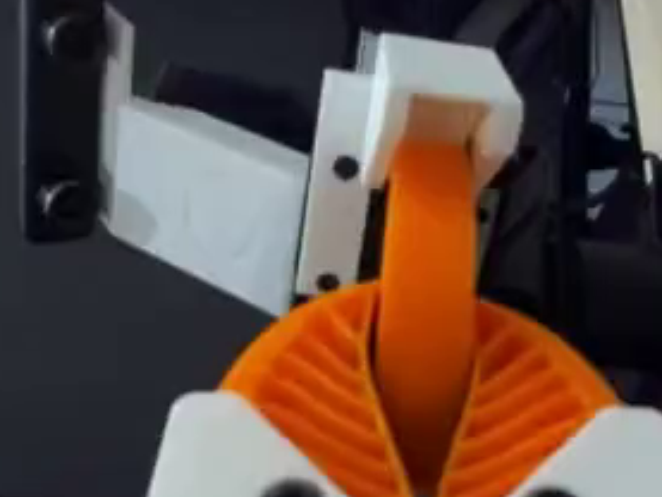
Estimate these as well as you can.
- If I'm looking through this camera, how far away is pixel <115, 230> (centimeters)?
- 34.9 centimeters
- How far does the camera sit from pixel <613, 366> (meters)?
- 0.424 meters
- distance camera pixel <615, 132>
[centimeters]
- 81.8 centimeters
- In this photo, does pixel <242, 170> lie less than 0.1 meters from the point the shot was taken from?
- No
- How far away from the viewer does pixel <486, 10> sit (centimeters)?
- 87.1 centimeters
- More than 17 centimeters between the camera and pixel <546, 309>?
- Yes
